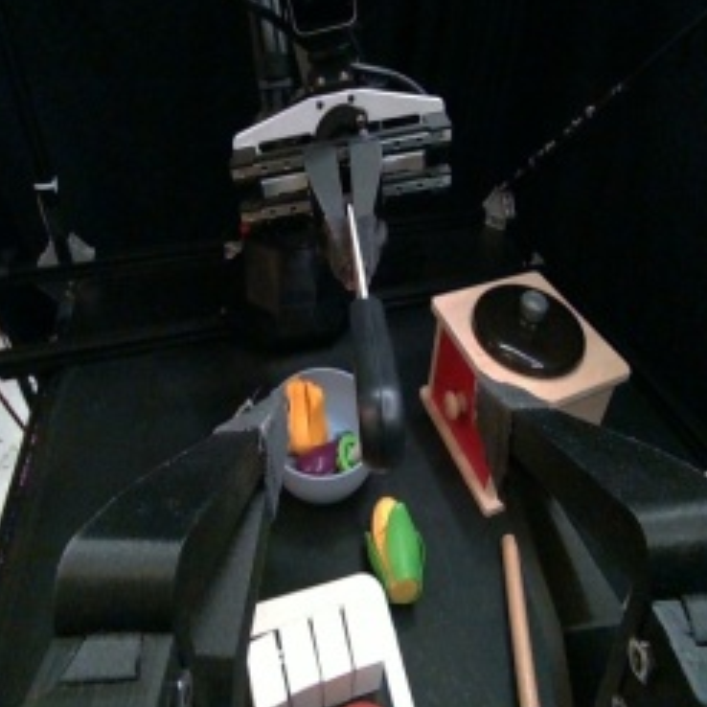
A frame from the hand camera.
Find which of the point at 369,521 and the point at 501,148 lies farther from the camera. the point at 501,148
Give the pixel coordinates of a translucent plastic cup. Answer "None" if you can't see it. None
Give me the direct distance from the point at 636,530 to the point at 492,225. 33.2 inches
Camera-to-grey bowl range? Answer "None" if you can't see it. 17.0 inches
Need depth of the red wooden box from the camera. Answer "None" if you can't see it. 17.0 inches
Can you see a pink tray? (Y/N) N
